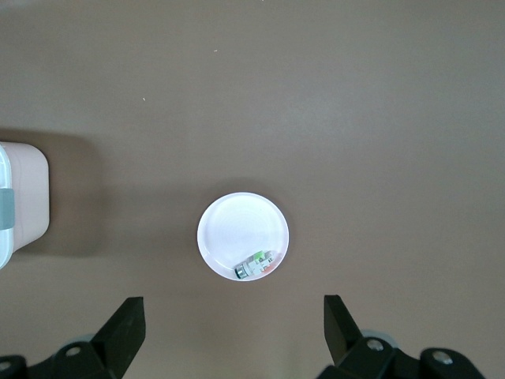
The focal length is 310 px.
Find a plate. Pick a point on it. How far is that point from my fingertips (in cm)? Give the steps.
Where the fingertips would meet: at (233, 302), depth ≈ 16.4 cm
Plate: at (242, 224), depth ≈ 62.6 cm
Ahead = object depth − fingertip depth = 62.6 − 16.4 = 46.2 cm
Right of the fingertips ≈ -1.3 cm
Down from the fingertips ≈ 0.9 cm
Total distance = √(ahead² + right² + down²) = √(46.2² + (-1.3)² + 0.9²) = 46.2 cm
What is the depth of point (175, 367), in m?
0.676
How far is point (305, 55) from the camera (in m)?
0.580
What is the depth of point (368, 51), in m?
0.577
